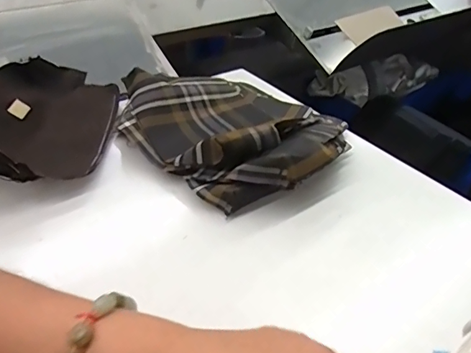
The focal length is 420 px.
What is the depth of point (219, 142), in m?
0.51
